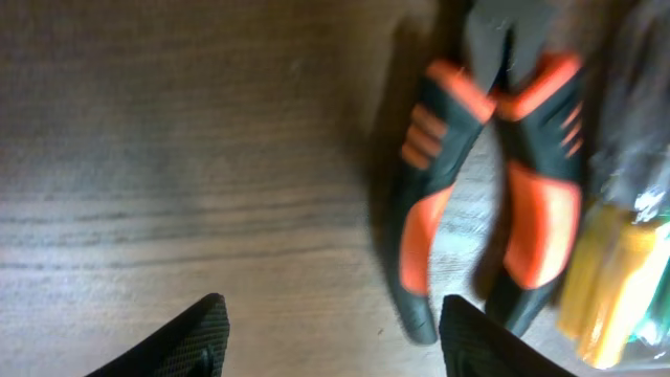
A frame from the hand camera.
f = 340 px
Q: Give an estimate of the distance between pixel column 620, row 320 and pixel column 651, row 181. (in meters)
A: Close to 0.046 m.
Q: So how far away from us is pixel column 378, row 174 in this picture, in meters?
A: The depth is 0.104 m.
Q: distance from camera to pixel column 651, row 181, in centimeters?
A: Roughly 8.4 cm.
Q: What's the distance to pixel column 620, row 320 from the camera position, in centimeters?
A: Estimated at 10.1 cm.
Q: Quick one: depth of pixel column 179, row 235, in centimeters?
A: It's about 11.4 cm away.
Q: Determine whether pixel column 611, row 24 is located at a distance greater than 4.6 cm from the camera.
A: yes
